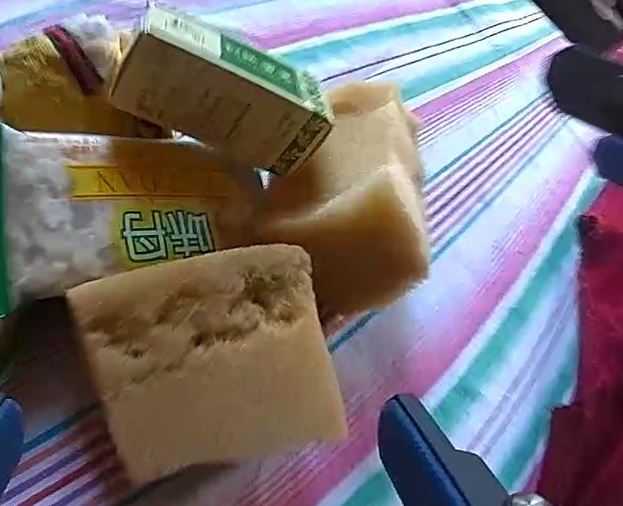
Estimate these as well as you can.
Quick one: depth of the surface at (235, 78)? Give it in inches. 6.0 in
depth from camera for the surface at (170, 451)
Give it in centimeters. 12.2 cm
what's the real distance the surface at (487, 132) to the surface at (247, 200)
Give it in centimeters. 21.5 cm
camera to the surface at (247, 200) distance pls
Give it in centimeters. 17.8 cm
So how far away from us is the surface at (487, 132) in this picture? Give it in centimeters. 32.7 cm
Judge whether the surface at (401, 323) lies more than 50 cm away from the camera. no
